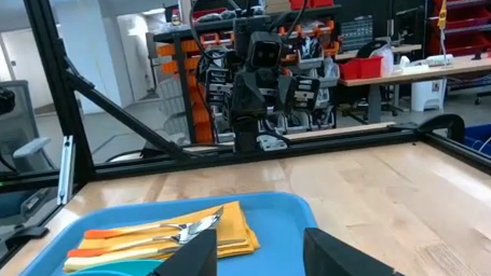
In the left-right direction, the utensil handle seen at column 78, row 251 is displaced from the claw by 194mm to the left.
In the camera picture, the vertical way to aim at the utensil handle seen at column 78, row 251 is down.
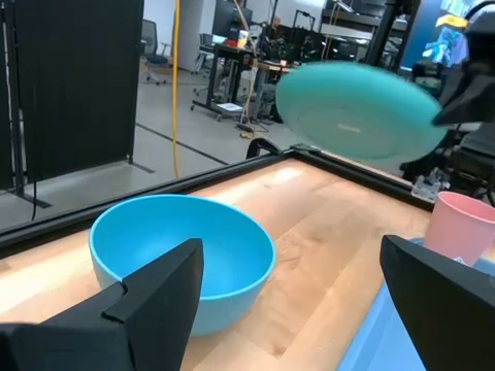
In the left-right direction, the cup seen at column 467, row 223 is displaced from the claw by 239mm to the right.
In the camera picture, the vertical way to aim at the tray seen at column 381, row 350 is down.
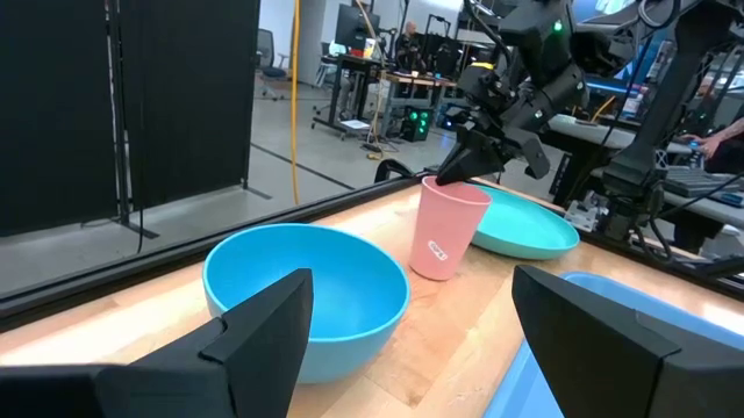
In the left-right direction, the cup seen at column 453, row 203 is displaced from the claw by 72mm to the right.
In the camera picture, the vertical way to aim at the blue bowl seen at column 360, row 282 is down.
